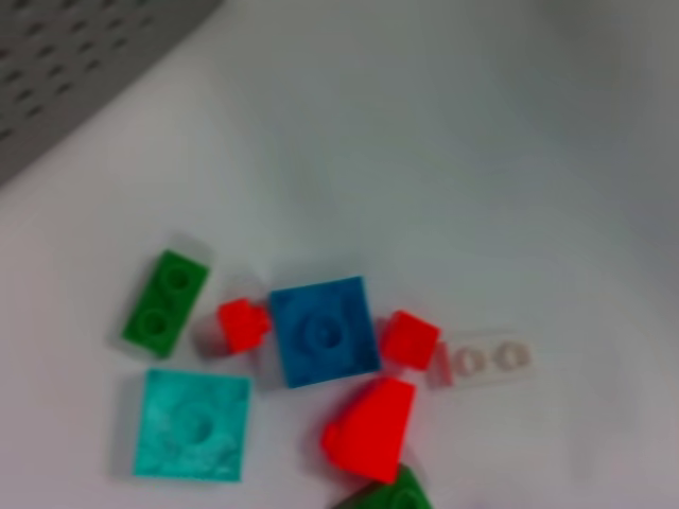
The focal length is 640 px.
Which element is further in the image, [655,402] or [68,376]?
[655,402]

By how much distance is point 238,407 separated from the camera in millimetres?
200

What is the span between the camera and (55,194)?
0.21 metres

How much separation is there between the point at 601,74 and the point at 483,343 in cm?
12.2

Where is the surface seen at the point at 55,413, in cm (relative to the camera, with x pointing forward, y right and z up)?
(19.8, -8.4, -4.7)

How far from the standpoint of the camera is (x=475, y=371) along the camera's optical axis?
0.22 metres

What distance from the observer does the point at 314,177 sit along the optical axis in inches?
8.94

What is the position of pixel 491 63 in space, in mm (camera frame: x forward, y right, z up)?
(249, 61, 75)

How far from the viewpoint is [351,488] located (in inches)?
8.30

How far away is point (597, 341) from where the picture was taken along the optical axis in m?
0.24

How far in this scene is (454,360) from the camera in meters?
0.22

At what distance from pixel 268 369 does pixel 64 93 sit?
4.05 inches

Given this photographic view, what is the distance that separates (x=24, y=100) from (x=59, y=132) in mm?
30

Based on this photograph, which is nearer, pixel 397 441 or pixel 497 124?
pixel 397 441

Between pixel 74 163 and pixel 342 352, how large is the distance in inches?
4.17

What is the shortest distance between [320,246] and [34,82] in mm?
101

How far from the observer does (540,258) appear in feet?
0.78

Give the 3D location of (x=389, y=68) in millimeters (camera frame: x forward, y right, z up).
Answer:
(240, 21, 71)

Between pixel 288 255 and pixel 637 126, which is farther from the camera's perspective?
pixel 637 126

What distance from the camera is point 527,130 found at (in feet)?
0.81

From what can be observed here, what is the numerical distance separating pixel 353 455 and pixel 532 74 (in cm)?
15.9
